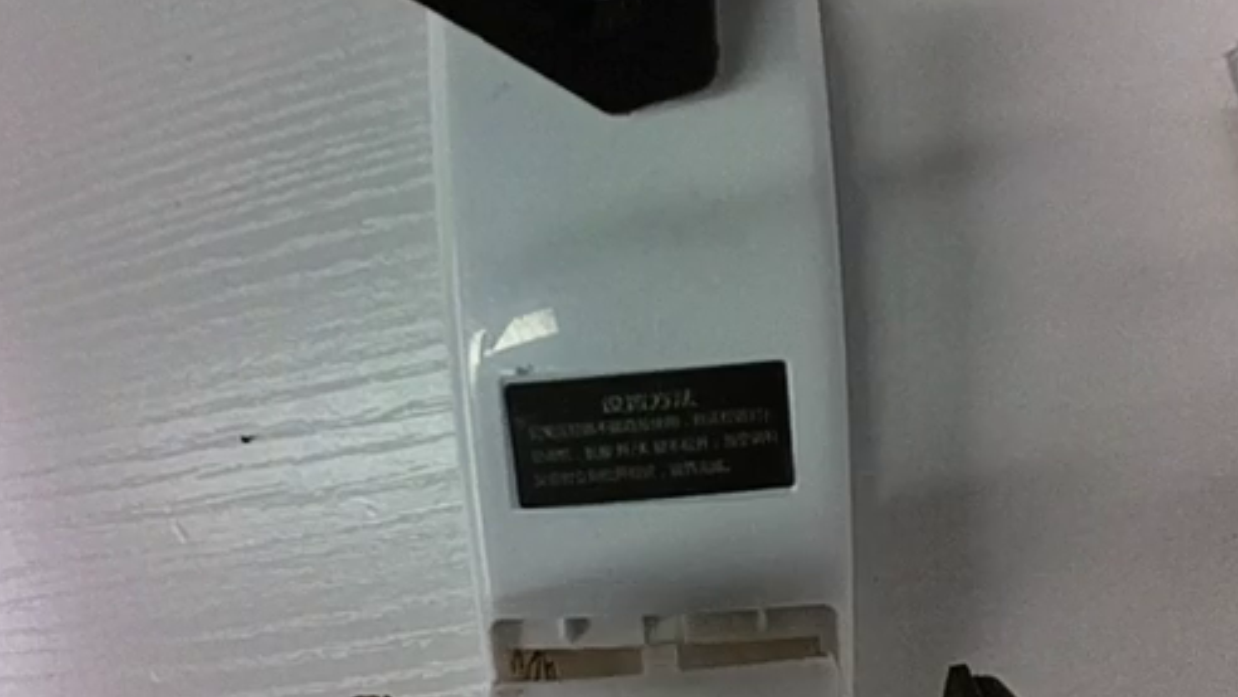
the black label seen at x=670, y=434 len - 36 mm
the black label seen at x=670, y=434 est. width - 17 mm
